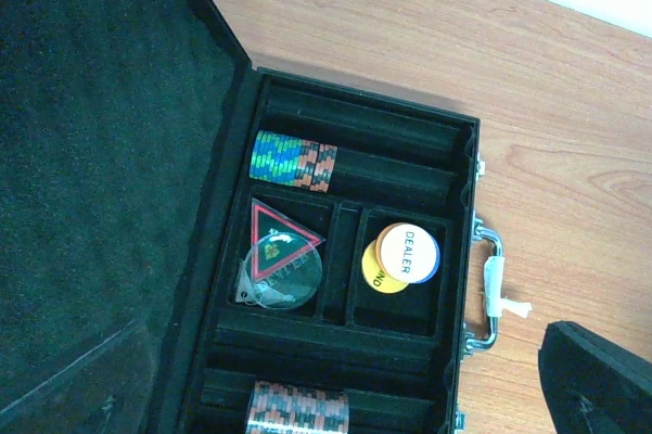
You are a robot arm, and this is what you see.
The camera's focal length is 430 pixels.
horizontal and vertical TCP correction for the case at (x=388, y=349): Right by 3.5 centimeters, down by 18.7 centimeters.
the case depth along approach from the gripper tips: 18.7 centimeters.
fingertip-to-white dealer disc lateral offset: Right by 5.1 centimeters.
